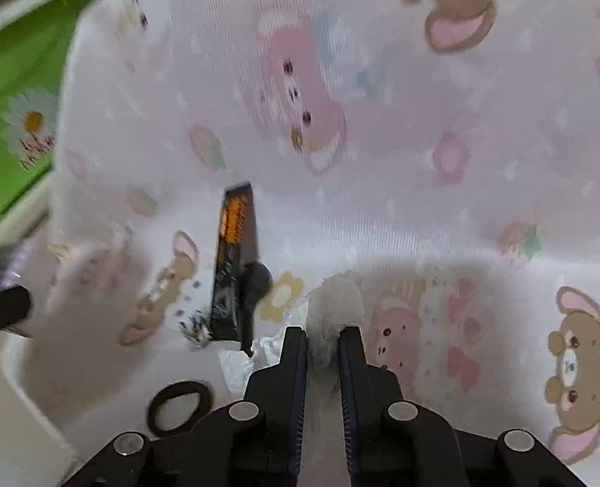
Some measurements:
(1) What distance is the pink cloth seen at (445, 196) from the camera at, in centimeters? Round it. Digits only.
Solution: 19
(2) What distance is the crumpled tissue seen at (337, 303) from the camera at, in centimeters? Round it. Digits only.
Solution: 13
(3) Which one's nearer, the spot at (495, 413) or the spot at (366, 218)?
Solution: spot at (495, 413)
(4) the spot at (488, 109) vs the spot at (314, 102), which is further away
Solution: spot at (314, 102)
